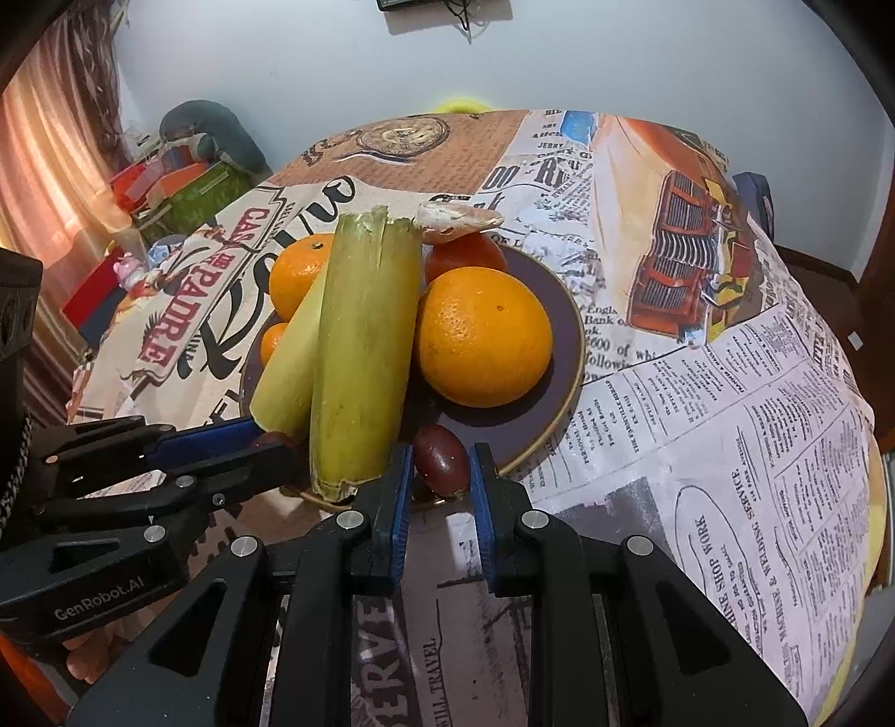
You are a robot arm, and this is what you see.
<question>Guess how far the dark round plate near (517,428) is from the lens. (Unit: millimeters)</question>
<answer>It's roughly 141 millimeters from the lens.</answer>
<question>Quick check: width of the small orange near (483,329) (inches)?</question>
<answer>It measures about 2.2 inches.</answer>
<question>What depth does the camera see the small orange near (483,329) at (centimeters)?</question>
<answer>Approximately 13.1 centimeters.</answer>
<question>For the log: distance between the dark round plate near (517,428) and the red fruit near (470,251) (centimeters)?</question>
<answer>They're about 9.2 centimeters apart.</answer>
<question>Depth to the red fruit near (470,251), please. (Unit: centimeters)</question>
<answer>Looks like 17.2 centimeters.</answer>
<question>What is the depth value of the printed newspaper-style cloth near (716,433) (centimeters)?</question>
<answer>12.6 centimeters from the camera.</answer>
